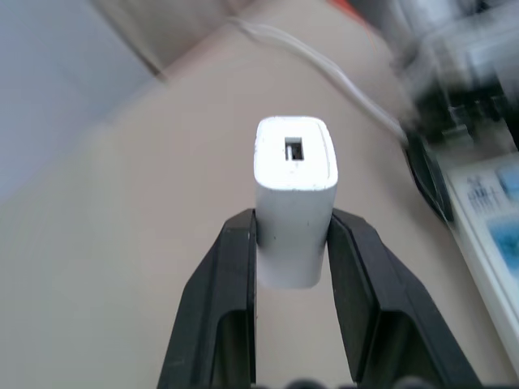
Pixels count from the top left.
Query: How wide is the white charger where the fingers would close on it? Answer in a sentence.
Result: I'd say 21 millimeters.
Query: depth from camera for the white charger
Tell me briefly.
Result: Around 86 millimeters.
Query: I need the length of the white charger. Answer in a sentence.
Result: I'd guess 57 millimeters.
